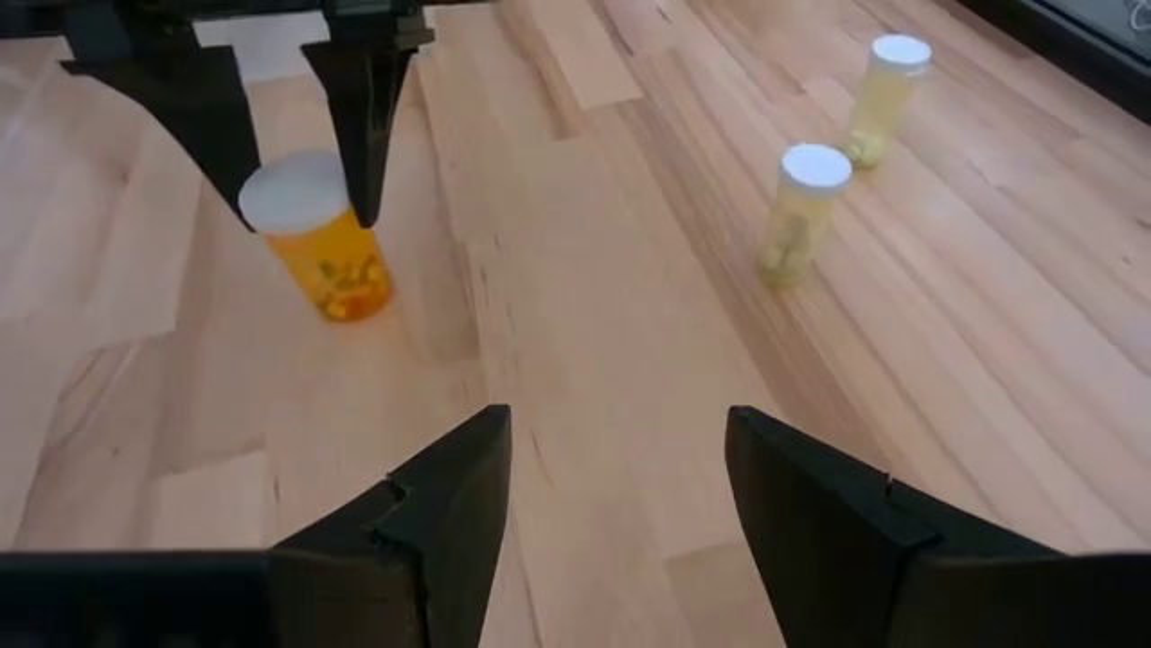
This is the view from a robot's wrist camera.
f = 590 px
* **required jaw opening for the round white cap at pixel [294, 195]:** 3.9 centimeters
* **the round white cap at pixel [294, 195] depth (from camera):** 22.6 centimeters
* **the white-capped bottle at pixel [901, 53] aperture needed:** 2.2 centimeters
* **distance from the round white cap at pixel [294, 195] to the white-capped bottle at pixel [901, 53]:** 27.8 centimeters
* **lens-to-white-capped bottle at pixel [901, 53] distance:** 27.1 centimeters
